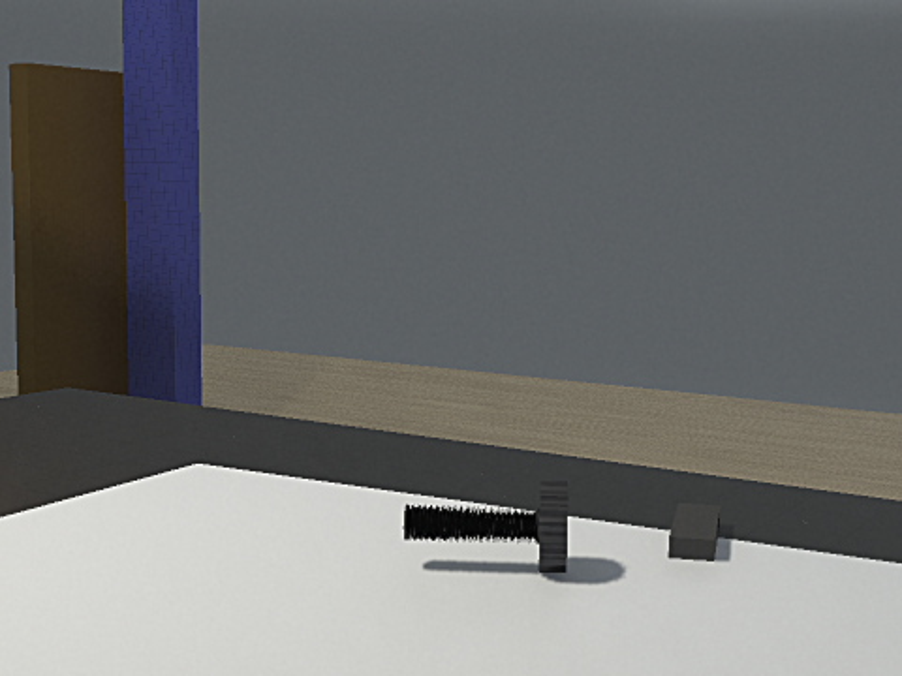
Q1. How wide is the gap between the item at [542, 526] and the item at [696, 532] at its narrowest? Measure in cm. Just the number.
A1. 5.7

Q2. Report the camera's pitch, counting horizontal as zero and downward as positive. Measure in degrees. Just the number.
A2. 7

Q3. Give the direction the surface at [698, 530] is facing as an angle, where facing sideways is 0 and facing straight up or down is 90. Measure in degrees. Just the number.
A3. 89

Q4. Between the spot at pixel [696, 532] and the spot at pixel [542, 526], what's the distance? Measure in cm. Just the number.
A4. 10.9

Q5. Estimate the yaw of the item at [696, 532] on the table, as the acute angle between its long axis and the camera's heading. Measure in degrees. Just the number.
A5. 13

